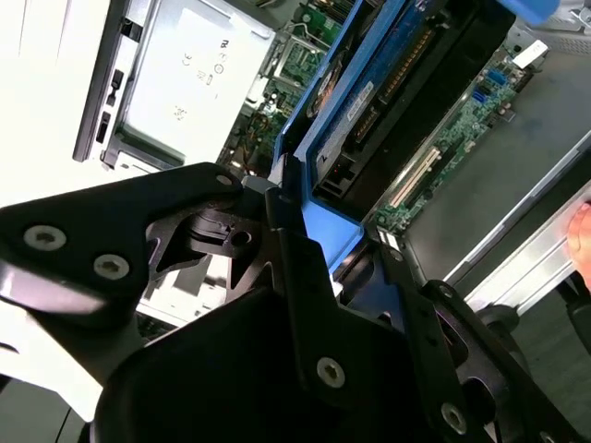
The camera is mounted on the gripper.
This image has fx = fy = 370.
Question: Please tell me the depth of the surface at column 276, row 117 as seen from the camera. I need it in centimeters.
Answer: 42 centimeters.

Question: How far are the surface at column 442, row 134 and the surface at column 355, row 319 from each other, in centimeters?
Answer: 39 centimeters.

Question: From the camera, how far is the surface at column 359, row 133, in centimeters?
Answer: 13 centimeters.

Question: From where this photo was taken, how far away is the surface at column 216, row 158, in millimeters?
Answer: 296 millimeters.

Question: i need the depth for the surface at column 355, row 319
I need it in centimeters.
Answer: 9 centimeters.

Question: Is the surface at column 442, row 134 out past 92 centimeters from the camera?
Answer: No.

